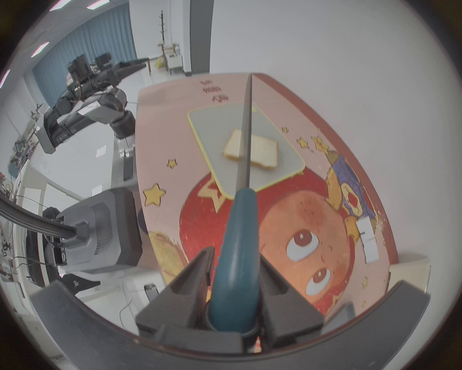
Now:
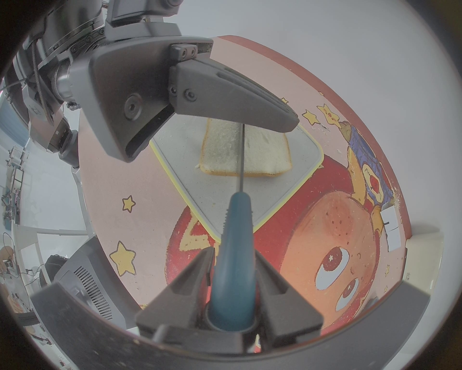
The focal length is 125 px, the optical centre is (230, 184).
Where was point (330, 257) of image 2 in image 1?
[301, 235]
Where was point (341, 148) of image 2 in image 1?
[323, 166]
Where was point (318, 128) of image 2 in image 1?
[307, 150]
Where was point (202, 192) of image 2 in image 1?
[221, 166]
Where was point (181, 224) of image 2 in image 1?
[203, 180]
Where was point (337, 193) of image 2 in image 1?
[312, 193]
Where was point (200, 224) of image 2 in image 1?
[215, 184]
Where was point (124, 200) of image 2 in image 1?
[169, 161]
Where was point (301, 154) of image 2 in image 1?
[287, 162]
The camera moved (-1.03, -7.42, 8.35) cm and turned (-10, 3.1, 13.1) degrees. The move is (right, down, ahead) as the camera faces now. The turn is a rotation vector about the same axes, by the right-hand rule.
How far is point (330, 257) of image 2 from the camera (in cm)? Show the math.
Same point in image 1: (301, 235)
Lens distortion: too large to triangulate
Estimated depth ≈ 12.7 cm
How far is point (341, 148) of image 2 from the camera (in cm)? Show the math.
Same point in image 1: (323, 166)
Lens distortion: too large to triangulate
Estimated depth ≈ 18.0 cm
